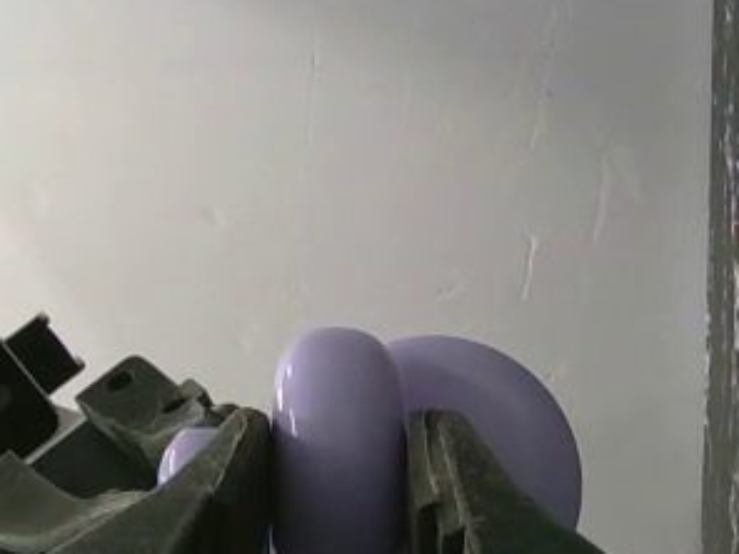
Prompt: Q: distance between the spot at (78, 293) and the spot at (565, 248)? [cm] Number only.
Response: 42.6

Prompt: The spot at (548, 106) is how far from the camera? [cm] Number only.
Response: 81.2

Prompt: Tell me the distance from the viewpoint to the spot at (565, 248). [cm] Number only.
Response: 82.0

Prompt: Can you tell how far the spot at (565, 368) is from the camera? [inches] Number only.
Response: 32.6

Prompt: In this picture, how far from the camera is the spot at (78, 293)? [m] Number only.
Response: 0.875

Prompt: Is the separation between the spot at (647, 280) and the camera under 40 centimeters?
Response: No

